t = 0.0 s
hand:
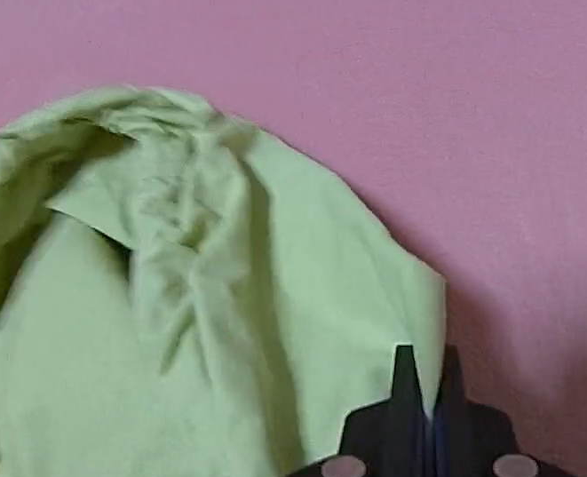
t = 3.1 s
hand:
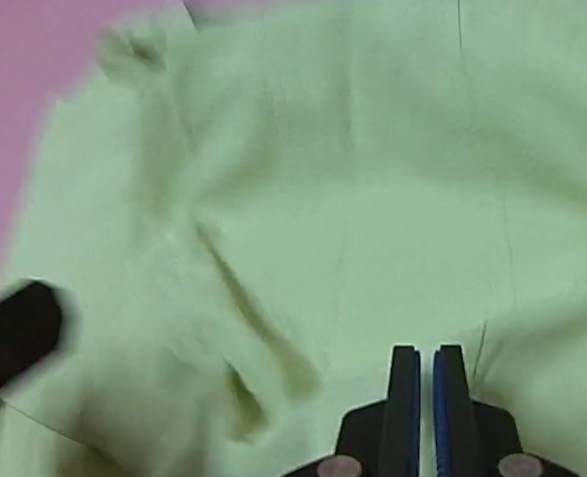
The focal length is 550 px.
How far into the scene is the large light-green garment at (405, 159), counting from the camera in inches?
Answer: 8.0
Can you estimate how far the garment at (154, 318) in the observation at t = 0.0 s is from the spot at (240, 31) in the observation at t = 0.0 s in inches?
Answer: 5.1
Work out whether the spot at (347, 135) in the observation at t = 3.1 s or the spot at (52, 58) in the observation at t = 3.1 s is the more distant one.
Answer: spot at (52, 58) in the observation at t = 3.1 s
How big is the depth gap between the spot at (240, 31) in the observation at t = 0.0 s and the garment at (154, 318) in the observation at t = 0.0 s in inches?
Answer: 2.4
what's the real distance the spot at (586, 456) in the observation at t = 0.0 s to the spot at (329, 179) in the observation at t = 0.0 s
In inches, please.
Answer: 4.0
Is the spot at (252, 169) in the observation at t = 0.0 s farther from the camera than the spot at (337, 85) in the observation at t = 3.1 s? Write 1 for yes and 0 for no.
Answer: 0
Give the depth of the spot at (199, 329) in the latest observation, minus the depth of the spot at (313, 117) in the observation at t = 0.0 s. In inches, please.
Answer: 2.0
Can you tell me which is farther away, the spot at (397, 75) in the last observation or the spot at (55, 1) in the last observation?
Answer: spot at (55, 1) in the last observation
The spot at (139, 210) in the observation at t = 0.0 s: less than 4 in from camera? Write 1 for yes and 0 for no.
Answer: 0
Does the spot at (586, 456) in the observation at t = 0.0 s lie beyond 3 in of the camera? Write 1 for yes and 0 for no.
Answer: 1
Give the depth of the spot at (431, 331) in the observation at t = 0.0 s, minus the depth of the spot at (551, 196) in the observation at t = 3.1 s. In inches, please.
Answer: -2.5
